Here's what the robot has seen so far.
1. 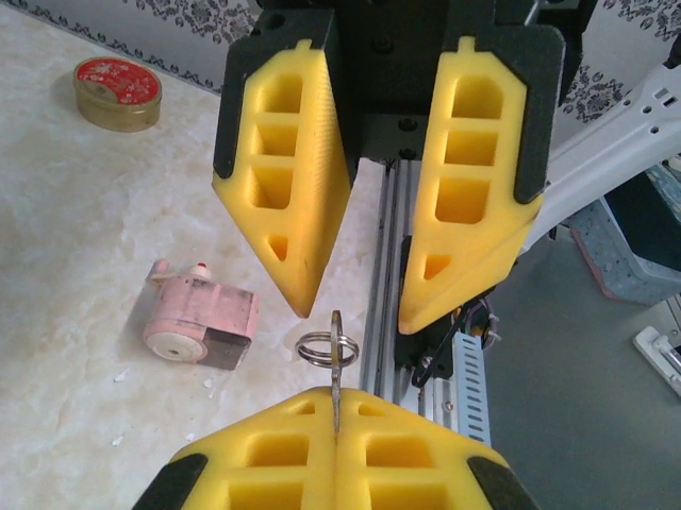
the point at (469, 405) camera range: 469 mm
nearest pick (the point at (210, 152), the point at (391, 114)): the point at (391, 114)
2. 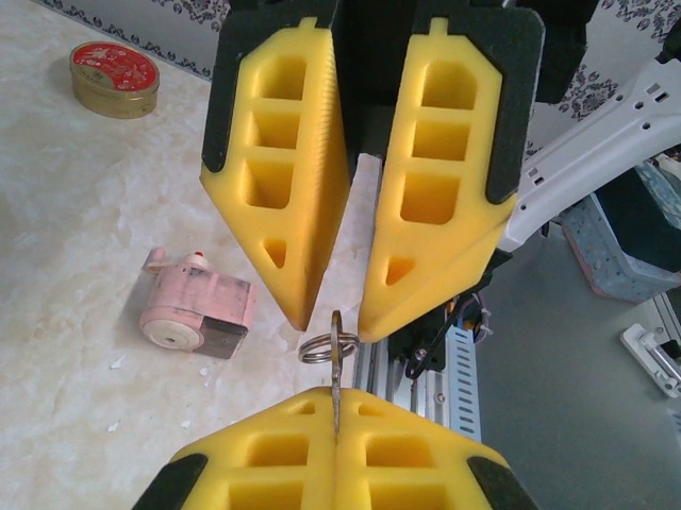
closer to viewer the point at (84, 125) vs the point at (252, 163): the point at (252, 163)
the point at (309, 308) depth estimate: 100 mm
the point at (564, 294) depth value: 683 mm
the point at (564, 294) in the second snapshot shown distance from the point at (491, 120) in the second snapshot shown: 699 mm
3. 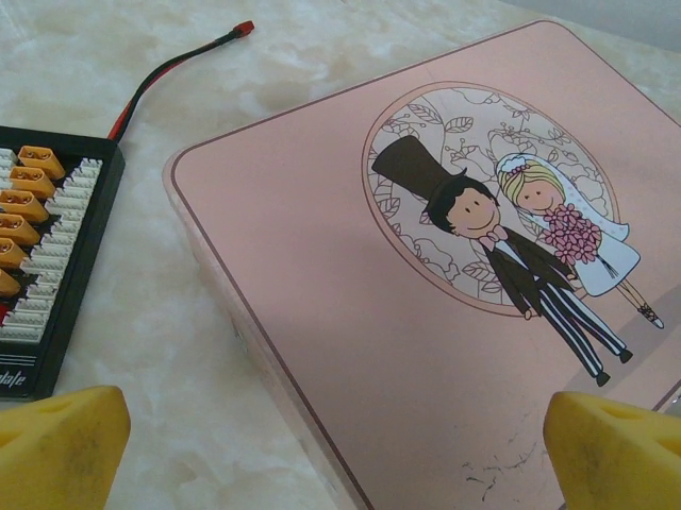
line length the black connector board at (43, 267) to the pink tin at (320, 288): 150 mm
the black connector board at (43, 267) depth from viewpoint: 203 mm
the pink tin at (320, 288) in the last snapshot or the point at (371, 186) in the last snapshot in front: the pink tin at (320, 288) in the last snapshot
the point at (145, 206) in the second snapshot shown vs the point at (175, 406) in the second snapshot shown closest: the point at (175, 406) in the second snapshot shown
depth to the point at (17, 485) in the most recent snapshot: 63 mm
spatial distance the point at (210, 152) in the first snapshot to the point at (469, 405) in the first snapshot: 452 mm
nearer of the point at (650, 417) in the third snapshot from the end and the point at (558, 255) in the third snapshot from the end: the point at (650, 417) in the third snapshot from the end
